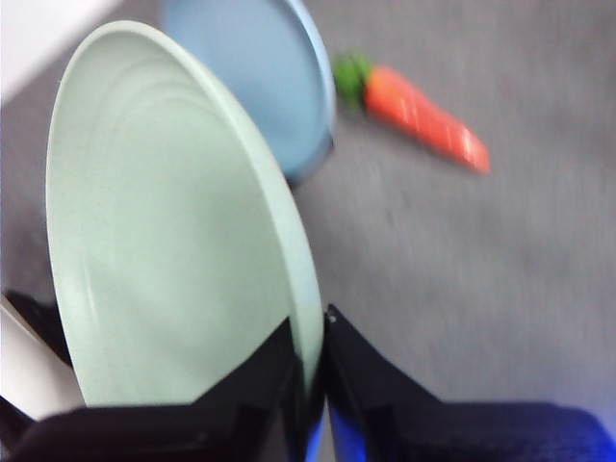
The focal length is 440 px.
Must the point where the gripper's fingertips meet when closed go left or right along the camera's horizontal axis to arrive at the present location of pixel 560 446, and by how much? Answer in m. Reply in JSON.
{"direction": "right", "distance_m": 0.029}

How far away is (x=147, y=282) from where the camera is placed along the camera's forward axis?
214 mm

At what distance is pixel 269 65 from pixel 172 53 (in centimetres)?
27.0

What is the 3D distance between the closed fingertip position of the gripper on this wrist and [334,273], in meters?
0.277

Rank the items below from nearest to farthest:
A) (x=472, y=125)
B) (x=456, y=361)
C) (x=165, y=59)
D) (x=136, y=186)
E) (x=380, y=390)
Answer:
(x=380, y=390) < (x=165, y=59) < (x=136, y=186) < (x=456, y=361) < (x=472, y=125)

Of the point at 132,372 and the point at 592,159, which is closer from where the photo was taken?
the point at 132,372

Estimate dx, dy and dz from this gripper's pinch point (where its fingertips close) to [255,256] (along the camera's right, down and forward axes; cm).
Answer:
(-2.1, -1.8, 2.5)

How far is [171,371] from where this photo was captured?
206 mm

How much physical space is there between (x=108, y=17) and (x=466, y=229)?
22.68 inches

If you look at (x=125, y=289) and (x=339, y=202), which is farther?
(x=339, y=202)

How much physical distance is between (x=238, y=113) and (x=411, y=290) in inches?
12.02

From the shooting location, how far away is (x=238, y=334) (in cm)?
17.4

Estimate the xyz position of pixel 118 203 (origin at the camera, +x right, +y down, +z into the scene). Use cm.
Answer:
(-9.7, -1.4, 21.7)

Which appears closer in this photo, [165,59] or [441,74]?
[165,59]

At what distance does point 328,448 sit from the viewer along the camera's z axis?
351mm

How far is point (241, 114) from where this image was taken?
0.113m

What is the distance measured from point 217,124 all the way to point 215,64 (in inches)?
11.94

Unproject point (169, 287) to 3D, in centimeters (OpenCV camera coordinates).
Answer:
(-6.8, 2.6, 20.5)

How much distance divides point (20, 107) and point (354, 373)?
65.7cm

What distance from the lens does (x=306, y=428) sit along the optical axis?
0.103m

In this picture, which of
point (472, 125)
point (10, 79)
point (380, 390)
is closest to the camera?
point (380, 390)

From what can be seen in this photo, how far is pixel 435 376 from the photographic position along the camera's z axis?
1.167 ft

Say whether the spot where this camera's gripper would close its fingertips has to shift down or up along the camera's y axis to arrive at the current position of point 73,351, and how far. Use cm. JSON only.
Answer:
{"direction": "down", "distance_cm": 3.4}

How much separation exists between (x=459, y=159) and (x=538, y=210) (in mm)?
83

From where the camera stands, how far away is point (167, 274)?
0.670 feet

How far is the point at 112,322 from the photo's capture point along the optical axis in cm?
22.7

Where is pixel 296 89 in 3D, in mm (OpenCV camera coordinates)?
(-16, -122, 374)
